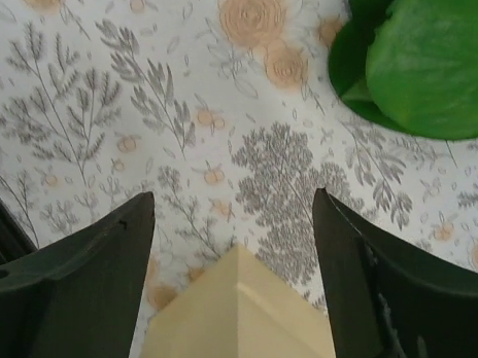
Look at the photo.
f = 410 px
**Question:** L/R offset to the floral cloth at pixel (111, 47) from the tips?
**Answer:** left by 8.6 centimeters

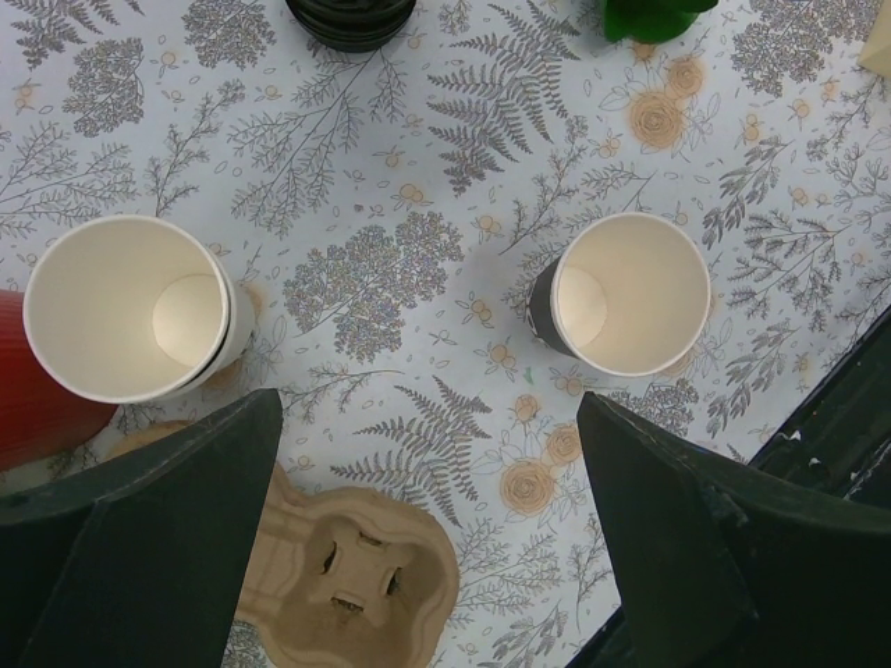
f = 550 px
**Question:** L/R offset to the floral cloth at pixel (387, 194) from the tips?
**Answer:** left by 3.3 centimeters

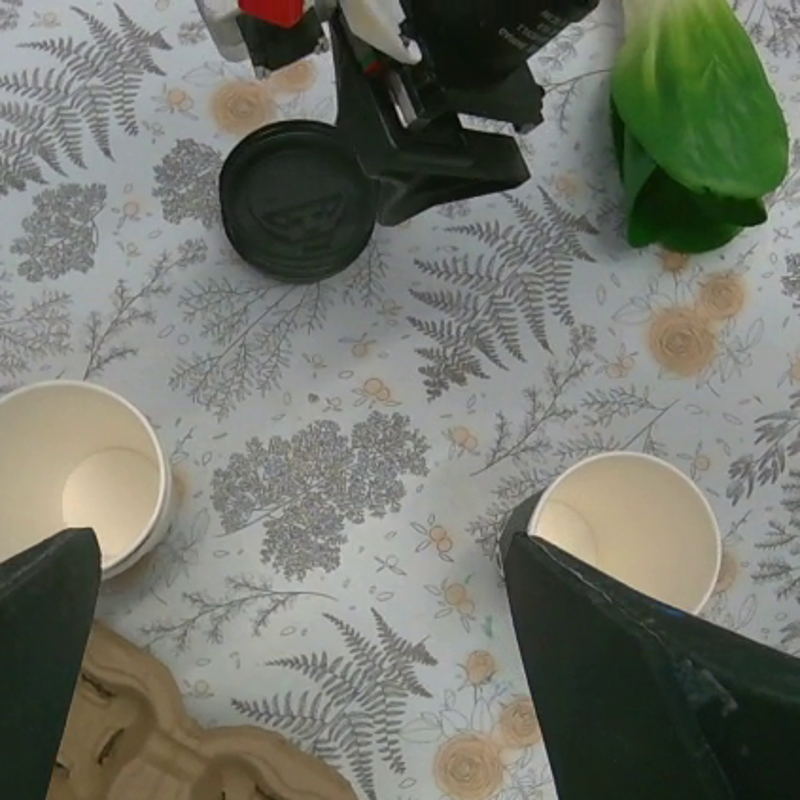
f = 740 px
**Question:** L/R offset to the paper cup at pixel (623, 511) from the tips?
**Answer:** right by 16.4 centimeters

